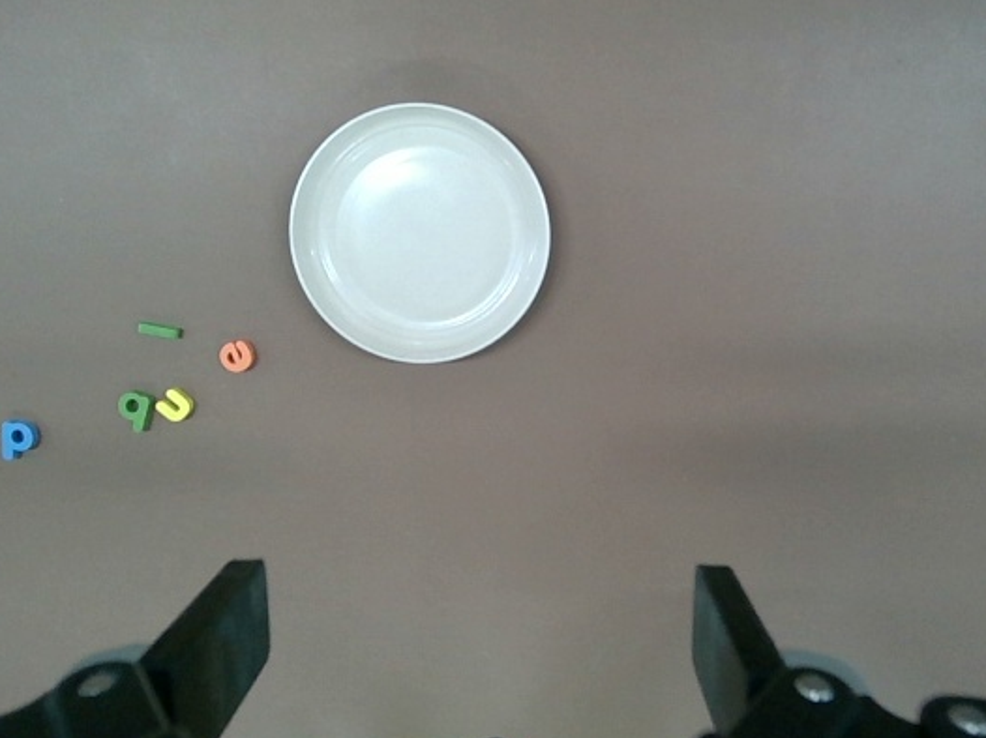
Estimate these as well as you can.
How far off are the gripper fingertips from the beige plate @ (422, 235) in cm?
Approx. 43.6 cm
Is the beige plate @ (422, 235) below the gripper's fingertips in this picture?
No
